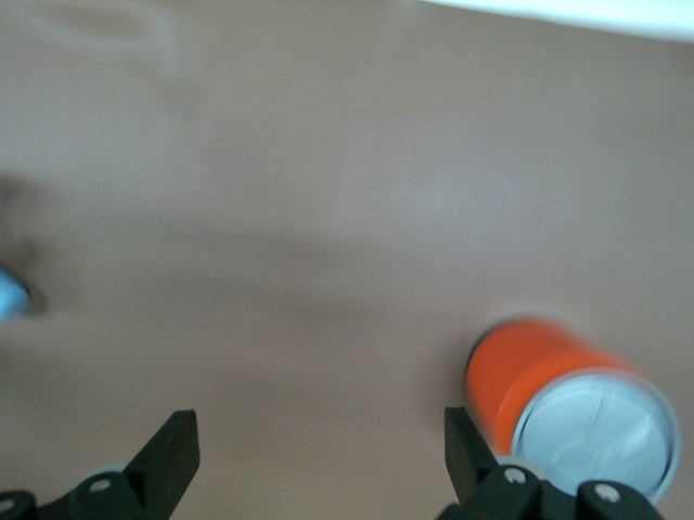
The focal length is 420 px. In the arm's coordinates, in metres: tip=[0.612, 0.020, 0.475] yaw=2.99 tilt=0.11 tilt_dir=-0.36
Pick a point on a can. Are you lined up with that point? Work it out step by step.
Can: pixel (557, 403)
Spot straight below the gripper: (374, 272)
Offset right in the image ≈ 0.195 m
Offset up in the image ≈ -0.110 m
Image right, in the arm's axes = (cos(yaw), sin(yaw)) = (cos(2.99), sin(2.99)) = (-0.989, 0.151)
Image up, in the arm's axes = (-sin(yaw), cos(yaw)) = (-0.151, -0.989)
Move = offset right × image right + offset up × image up = 0.195 × (-0.989, 0.151) + (-0.110) × (-0.151, -0.989) = (-0.176, 0.138) m
Target = tip + move = (0.612, 0.020) + (-0.176, 0.138) = (0.436, 0.158) m
Distance to move = √((-0.176)² + 0.138²) = 0.224 m
Lined up (within 0.02 m)? 0.224 ≥ 0.02, so no
